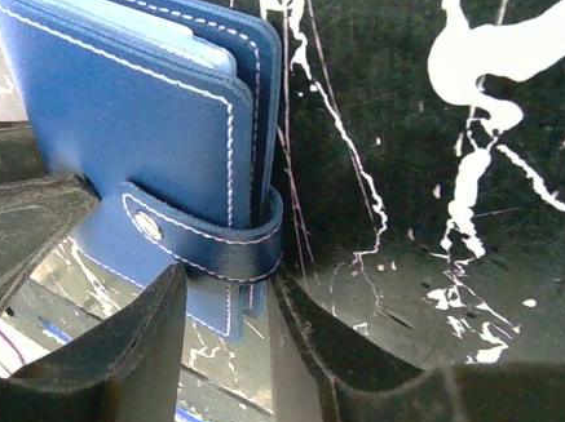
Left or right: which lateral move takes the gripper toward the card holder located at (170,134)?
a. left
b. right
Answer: a
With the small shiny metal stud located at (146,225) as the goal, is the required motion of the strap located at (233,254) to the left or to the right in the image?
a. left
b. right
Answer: a
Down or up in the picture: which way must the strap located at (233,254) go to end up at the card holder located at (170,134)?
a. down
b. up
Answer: b
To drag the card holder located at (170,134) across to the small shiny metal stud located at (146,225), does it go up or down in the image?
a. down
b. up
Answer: a
